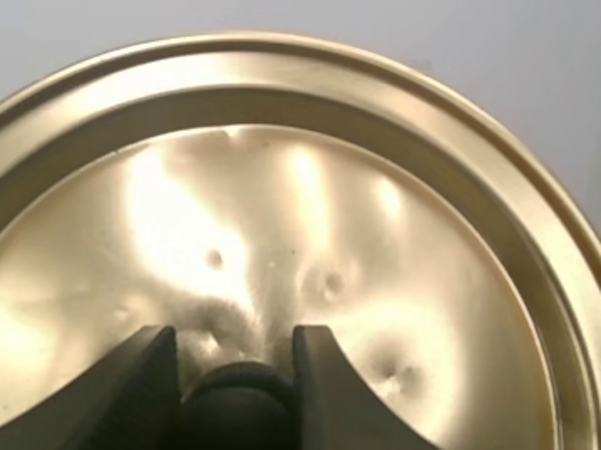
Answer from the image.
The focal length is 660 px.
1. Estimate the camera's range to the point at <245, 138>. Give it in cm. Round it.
15 centimeters
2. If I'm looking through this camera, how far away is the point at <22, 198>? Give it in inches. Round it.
6 inches
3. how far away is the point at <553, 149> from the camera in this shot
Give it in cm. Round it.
50 centimeters
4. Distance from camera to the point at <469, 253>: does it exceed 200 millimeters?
No
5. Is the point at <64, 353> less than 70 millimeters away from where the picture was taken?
No
